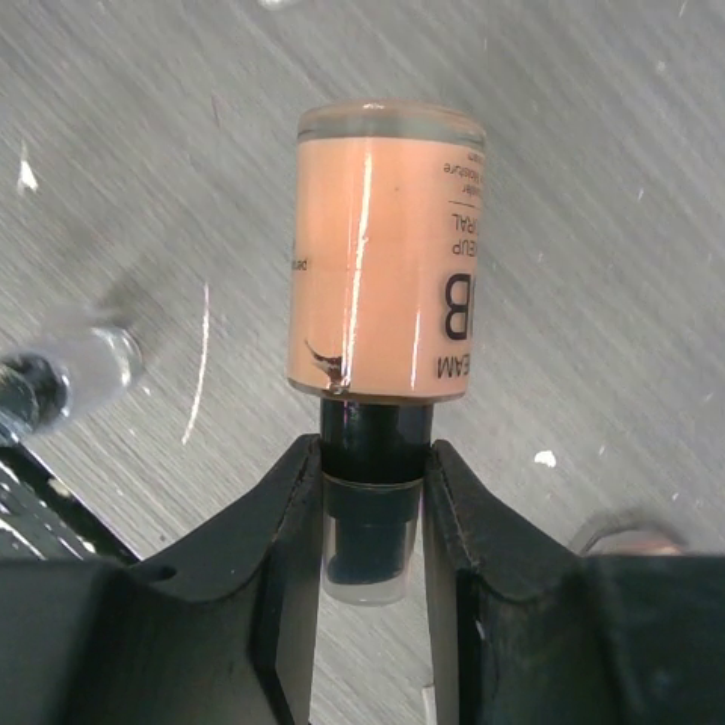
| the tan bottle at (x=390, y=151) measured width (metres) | 0.033 |
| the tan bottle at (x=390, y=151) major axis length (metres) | 0.052 |
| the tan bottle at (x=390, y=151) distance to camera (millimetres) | 112 |
